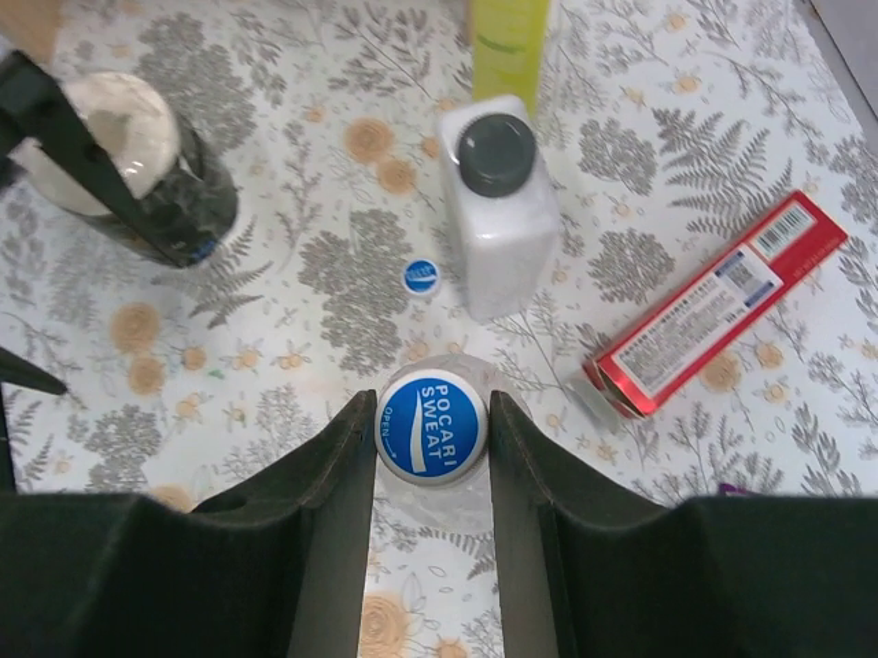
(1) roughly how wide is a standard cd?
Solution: about 12 cm across
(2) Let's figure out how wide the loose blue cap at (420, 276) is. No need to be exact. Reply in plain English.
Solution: 27 millimetres or so.
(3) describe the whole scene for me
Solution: a flat, pale surface with a grey and tan floral print is seen from above, with a black two-fingered gripper reaching in from the bottom. the gripper is at the cap of a pocari sweat bottle, and behind it stands a white bottle with a black cap. a red box lies on the right, and a dark container with a pale top is at the upper left.
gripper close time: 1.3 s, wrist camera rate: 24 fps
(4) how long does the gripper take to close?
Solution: the gripper takes 1.3 s to close.
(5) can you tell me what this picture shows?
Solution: a black gripper is positioned around the blue and white cap of a pocari sweat bottle, with a few other items on a floral surface.
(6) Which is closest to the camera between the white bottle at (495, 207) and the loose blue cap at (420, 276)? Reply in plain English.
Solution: The white bottle is in front.
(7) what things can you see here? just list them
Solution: two bottles, red box, dark cylindrical container, yellow-green item, small blue disc
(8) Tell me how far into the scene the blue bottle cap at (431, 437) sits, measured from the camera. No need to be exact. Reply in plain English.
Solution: Around 132 millimetres.
